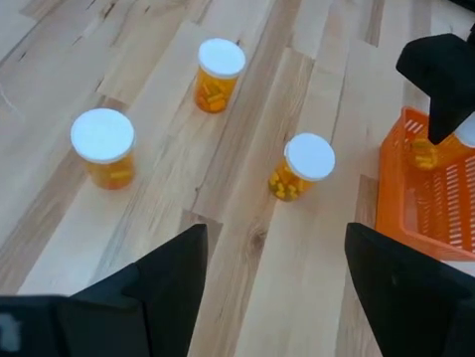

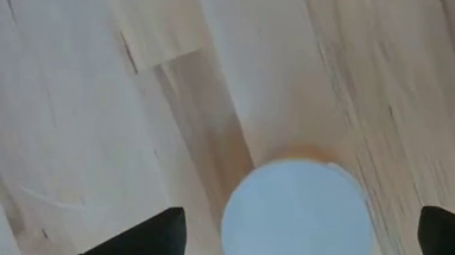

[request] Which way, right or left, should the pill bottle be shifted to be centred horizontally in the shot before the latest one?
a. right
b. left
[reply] a. right
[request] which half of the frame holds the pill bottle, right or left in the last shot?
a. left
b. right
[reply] b. right
